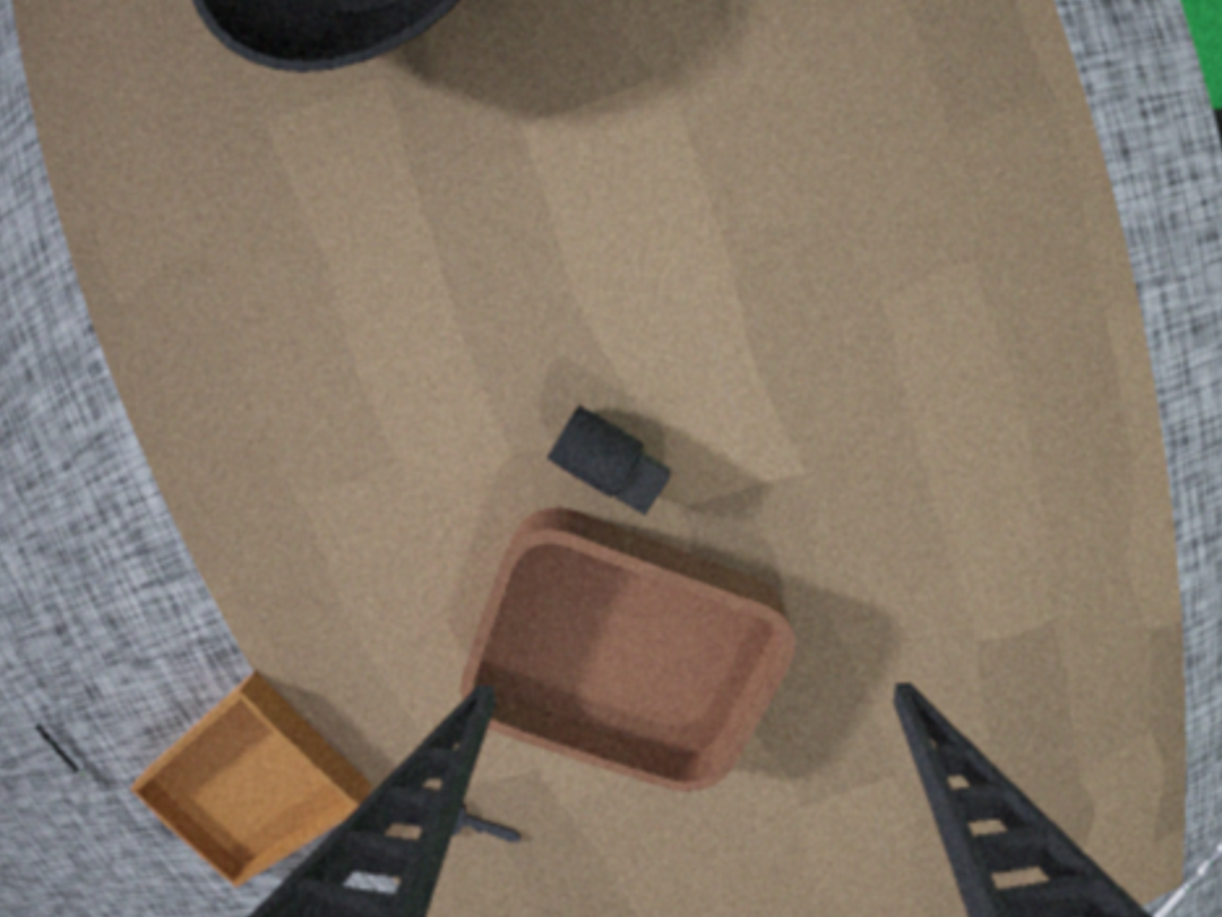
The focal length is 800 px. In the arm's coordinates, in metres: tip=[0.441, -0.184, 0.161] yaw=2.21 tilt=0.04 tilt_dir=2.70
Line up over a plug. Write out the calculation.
Plug: pixel (608, 459)
Where the gripper would land: (680, 490)
Gap right in the image ~ -0.021 m
Gap up in the image ~ 0.016 m
Image right, in the arm's axes = (cos(yaw), sin(yaw)) = (cos(2.21), sin(2.21)) = (-0.597, 0.803)
Image up, in the arm's axes = (-sin(yaw), cos(yaw)) = (-0.803, -0.597)
Move = gap right * image right + gap up * image up = -0.021 * (-0.597, 0.803) + 0.016 * (-0.803, -0.597) = (0.000, -0.026) m
Target = tip + move = (0.441, -0.184) + (0.000, -0.026) = (0.441, -0.210) m
Length of the move = sqrt(0.000**2 + (-0.026)**2) = 0.026 m
Already lined up (within 0.02 m)? 0.026 >= 0.02, so no
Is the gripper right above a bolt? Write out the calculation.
Bolt: pixel (56, 746)
Where the gripper would land: (680, 490)
Gap right in the image ~ -0.286 m
Gap up in the image ~ -0.123 m
Image right, in the arm's axes = (cos(yaw), sin(yaw)) = (cos(2.21), sin(2.21)) = (-0.597, 0.803)
Image up, in the arm's axes = (-sin(yaw), cos(yaw)) = (-0.803, -0.597)
Move = gap right * image right + gap up * image up = -0.286 * (-0.597, 0.803) + (-0.123) * (-0.803, -0.597) = (0.270, -0.156) m
Target = tip + move = (0.441, -0.184) + (0.270, -0.156) = (0.711, -0.340) m
Length of the move = sqrt(0.270**2 + (-0.156)**2) = 0.312 m
Lined up (within 0.02 m)? 0.312 >= 0.02, so no
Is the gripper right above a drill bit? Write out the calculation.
Drill bit: pixel (1186, 887)
Where the gripper would land: (680, 490)
Gap right in the image ~ 0.253 m
Gap up in the image ~ -0.222 m
Image right, in the arm's axes = (cos(yaw), sin(yaw)) = (cos(2.21), sin(2.21)) = (-0.597, 0.803)
Image up, in the arm's axes = (-sin(yaw), cos(yaw)) = (-0.803, -0.597)
Move = gap right * image right + gap up * image up = 0.253 * (-0.597, 0.803) + (-0.222) * (-0.803, -0.597) = (0.027, 0.336) m
Target = tip + move = (0.441, -0.184) + (0.027, 0.336) = (0.468, 0.152) m
Length of the move = sqrt(0.027**2 + 0.336**2) = 0.337 m
Lined up (within 0.02 m)? 0.337 >= 0.02, so no
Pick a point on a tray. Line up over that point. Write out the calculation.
Tray: pixel (626, 652)
Where the gripper would land: (680, 490)
Gap right in the image ~ -0.018 m
Gap up in the image ~ -0.055 m
Image right, in the arm's axes = (cos(yaw), sin(yaw)) = (cos(2.21), sin(2.21)) = (-0.597, 0.803)
Image up, in the arm's axes = (-sin(yaw), cos(yaw)) = (-0.803, -0.597)
Move = gap right * image right + gap up * image up = -0.018 * (-0.597, 0.803) + (-0.055) * (-0.803, -0.597) = (0.055, 0.018) m
Target = tip + move = (0.441, -0.184) + (0.055, 0.018) = (0.496, -0.166) m
Length of the move = sqrt(0.055**2 + 0.018**2) = 0.058 m
Already lined up (within 0.02 m)? 0.058 >= 0.02, so no
